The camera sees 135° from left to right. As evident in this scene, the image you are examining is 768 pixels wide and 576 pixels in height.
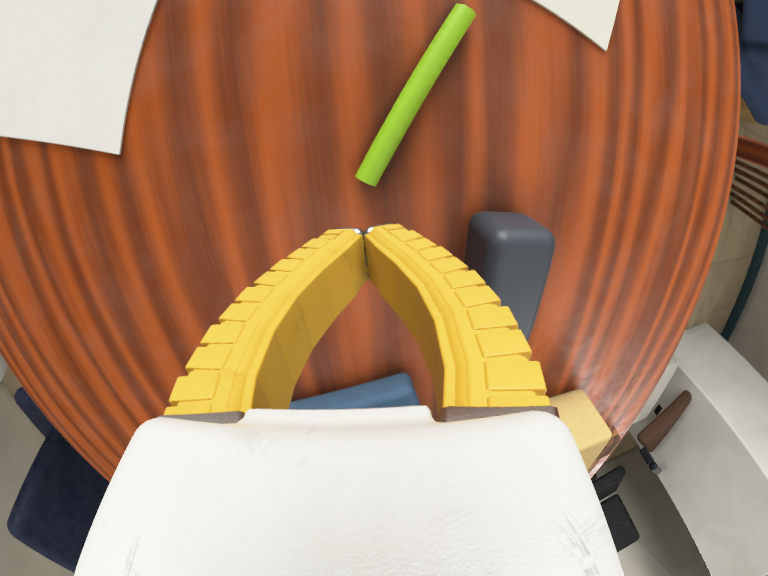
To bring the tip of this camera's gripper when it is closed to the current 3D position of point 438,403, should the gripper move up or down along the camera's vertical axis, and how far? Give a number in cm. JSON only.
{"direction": "down", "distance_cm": 5.2}

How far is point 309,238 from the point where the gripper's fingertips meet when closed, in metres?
0.083

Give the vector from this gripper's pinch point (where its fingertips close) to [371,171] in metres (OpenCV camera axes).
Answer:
(0.001, -0.056, 0.033)

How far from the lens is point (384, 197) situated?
22.5 centimetres

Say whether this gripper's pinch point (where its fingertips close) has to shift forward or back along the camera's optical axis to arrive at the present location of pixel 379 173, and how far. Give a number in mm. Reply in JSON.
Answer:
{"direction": "forward", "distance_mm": 36}

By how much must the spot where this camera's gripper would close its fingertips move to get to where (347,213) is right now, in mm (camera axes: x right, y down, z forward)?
(-17, -35, 61)

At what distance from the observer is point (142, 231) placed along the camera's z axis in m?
0.210

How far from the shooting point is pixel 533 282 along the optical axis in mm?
210

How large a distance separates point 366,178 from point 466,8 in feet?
0.444

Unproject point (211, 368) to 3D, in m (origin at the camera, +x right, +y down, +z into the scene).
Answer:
(-0.046, 0.022, 0.077)

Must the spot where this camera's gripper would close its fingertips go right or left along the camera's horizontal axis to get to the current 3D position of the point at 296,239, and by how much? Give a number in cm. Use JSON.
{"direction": "left", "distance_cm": 5.6}

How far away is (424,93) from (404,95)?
1.3 cm

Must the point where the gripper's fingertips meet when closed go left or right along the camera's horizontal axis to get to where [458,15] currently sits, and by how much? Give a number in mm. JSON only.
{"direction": "right", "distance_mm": 56}

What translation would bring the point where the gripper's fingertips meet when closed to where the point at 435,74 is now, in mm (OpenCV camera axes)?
(41, -116, 6)

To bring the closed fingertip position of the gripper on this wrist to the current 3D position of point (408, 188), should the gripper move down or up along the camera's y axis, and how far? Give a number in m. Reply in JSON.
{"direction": "up", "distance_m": 0.052}

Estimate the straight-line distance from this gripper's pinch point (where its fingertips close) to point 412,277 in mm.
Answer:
58

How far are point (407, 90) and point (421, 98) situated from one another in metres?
0.010

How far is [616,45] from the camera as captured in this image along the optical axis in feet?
0.557

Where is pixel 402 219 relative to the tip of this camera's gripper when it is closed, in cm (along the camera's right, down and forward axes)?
(2.3, -3.2, 6.8)

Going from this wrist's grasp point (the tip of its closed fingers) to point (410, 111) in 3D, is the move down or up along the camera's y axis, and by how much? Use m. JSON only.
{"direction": "up", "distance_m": 0.092}
